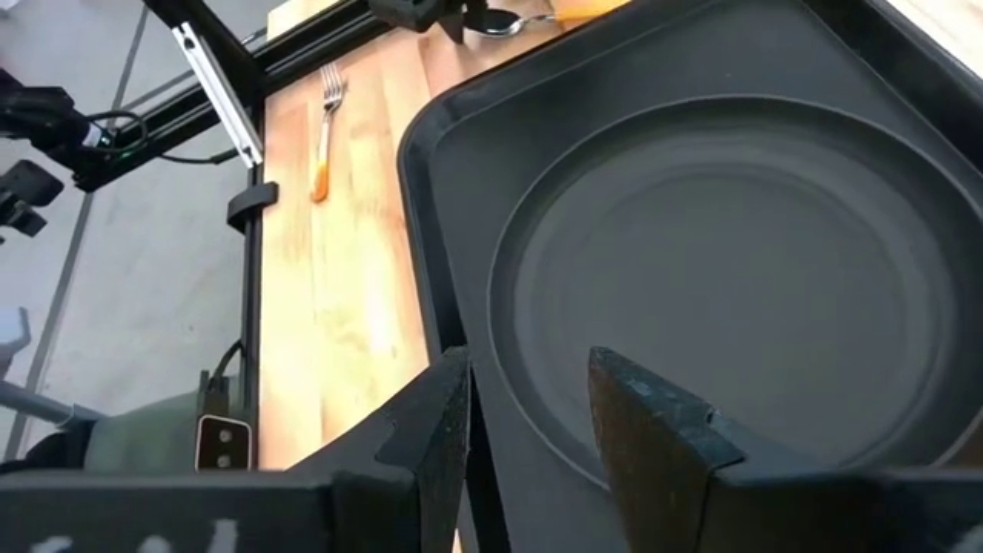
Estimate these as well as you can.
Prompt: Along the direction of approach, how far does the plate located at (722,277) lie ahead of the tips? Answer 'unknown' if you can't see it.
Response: The remaining forward travel before the fingers are even with the plate located at (722,277) is 7.1 inches.

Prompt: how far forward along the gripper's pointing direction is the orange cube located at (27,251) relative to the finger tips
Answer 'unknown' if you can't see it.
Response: unknown

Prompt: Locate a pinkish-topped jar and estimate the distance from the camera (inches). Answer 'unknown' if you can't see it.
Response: unknown

